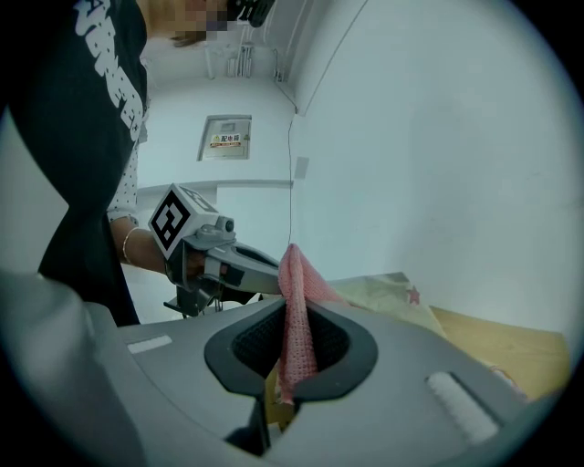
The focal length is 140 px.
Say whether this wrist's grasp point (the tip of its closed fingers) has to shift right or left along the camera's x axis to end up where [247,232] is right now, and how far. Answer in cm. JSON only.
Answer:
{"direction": "left", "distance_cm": 36.5}

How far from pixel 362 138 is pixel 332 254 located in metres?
0.637

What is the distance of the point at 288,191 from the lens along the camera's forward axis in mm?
1201

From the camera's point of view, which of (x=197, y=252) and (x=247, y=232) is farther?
(x=247, y=232)

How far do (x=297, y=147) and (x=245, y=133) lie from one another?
0.534 m

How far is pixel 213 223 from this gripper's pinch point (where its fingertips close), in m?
0.133

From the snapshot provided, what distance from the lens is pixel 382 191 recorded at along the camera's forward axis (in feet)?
1.491

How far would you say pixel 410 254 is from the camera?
35.6cm

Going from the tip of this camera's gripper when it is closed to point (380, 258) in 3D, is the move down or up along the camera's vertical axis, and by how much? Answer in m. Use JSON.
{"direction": "down", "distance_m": 0.059}

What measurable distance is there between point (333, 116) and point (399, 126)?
49.4cm

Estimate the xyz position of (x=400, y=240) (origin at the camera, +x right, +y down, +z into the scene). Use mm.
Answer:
(360, 36, 394)

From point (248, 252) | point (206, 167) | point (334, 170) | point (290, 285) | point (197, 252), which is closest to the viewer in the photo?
point (290, 285)

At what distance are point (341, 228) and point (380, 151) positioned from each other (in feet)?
1.355

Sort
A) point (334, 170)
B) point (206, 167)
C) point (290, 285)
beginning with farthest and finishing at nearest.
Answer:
point (206, 167)
point (334, 170)
point (290, 285)

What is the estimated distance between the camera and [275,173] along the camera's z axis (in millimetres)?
1134

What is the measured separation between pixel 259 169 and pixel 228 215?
47.5 cm

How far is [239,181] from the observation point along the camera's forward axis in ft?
3.555

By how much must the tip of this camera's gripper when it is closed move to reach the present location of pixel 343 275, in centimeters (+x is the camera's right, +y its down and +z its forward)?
(28.0, 19.2, 59.2)

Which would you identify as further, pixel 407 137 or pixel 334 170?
pixel 334 170

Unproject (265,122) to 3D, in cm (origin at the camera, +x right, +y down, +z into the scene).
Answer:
(-27.9, -107.1, 115.9)

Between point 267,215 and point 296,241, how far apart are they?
1.075 ft

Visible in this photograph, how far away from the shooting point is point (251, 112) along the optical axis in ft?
3.741

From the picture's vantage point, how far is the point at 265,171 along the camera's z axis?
112.0 centimetres

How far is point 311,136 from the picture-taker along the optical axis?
3.236 ft

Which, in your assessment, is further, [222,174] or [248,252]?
[222,174]

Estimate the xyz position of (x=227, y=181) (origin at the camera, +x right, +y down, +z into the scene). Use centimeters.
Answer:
(-54.3, -40.5, 104.7)

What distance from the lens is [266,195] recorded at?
1.153 metres
